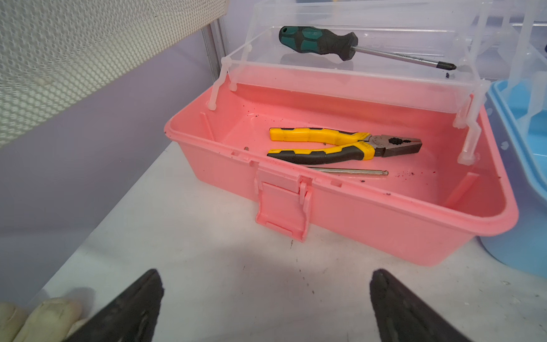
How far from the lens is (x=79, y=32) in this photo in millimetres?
115

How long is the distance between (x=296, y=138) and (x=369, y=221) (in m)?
0.14

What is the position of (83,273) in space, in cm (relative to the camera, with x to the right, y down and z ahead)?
(-17.3, 8.7, 19.1)

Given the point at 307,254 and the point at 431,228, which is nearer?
the point at 431,228

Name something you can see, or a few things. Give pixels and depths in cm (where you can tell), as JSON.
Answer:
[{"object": "mesh rack", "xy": [71, 42]}, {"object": "glove", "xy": [20, 320], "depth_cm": 15.7}, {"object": "clear lid", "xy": [363, 6]}, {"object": "screwdriver", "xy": [318, 43], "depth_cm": 26.8}, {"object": "table", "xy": [202, 253], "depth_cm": 19.4}, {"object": "pink toolbox", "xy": [363, 223], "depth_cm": 15.5}]

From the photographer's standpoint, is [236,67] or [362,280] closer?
[362,280]

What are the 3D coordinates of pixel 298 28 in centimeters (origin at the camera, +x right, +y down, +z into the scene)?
(3.3, -18.0, 27.6)

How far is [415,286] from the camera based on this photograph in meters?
0.16

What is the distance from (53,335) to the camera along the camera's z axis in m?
0.15

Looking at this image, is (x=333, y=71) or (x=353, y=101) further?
(x=353, y=101)

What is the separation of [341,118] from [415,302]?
0.752 ft

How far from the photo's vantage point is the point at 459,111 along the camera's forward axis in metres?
0.17

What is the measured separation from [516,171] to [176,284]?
0.26m

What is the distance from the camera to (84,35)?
0.12 metres

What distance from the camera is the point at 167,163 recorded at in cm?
28.1

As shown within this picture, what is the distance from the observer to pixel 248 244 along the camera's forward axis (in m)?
0.20

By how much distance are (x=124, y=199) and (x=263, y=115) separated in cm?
20.7

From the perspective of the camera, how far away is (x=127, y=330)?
0.246ft
